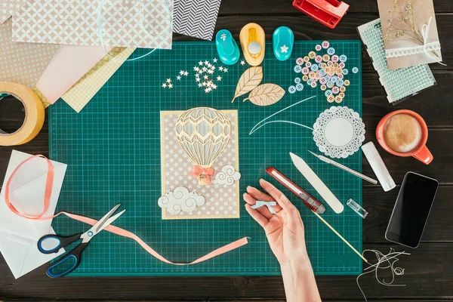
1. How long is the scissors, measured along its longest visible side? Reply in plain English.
Roughly 18.7 cm.
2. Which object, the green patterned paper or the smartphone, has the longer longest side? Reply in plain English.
The green patterned paper is bigger in reality.
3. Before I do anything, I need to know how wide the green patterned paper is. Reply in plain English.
Maybe 9.3 cm.
